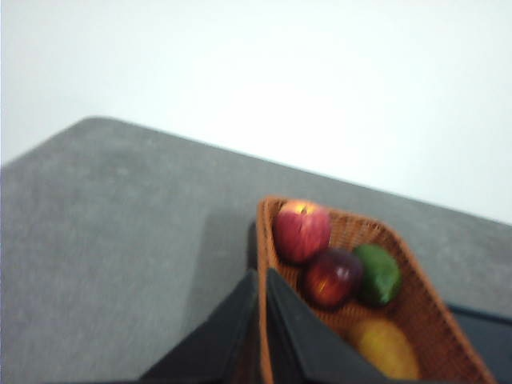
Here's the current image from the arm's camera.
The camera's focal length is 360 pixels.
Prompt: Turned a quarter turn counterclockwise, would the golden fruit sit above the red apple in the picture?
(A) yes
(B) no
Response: (A) yes

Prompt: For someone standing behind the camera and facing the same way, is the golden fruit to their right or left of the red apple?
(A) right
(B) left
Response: (A) right

